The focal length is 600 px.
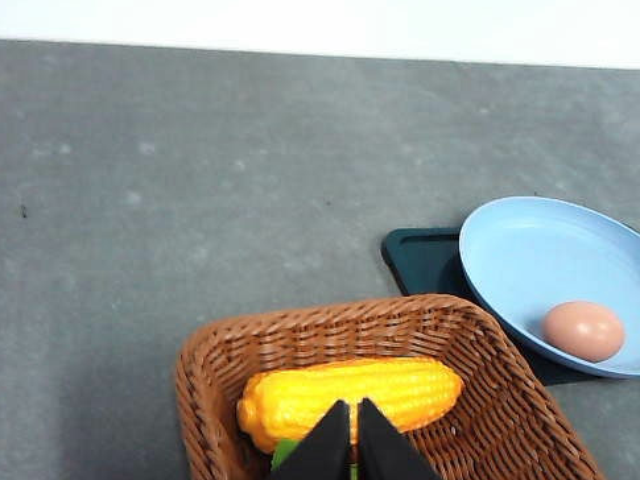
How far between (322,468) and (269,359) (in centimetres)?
26.0

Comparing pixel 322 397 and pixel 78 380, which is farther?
pixel 78 380

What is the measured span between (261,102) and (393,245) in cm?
25.5

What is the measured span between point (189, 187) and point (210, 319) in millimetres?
151

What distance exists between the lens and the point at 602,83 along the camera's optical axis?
2.937ft

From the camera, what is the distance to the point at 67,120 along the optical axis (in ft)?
1.877

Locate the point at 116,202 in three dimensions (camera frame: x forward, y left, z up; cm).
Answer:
(49.8, 16.2, 3.0)

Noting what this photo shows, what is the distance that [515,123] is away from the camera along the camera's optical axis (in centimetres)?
73.9

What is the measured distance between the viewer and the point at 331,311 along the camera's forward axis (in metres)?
0.356

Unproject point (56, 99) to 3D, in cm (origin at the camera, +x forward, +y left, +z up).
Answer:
(59.6, 24.8, 13.2)

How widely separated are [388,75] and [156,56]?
279 mm

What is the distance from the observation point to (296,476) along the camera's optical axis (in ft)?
0.298

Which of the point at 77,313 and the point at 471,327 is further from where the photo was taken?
the point at 77,313

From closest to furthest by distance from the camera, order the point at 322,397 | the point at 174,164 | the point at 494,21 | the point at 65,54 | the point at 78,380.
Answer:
the point at 322,397 → the point at 78,380 → the point at 174,164 → the point at 65,54 → the point at 494,21

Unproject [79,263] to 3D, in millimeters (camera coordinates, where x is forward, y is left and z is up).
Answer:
(442, 171, -17)

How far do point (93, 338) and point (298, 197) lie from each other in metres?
0.222

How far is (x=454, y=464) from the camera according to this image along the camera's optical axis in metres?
0.351

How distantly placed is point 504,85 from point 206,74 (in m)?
0.402

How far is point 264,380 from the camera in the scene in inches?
12.42

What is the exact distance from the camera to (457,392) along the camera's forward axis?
357 mm

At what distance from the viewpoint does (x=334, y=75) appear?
0.743m

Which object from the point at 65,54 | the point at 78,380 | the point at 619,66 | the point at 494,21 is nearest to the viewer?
the point at 78,380

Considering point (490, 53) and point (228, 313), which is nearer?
point (228, 313)
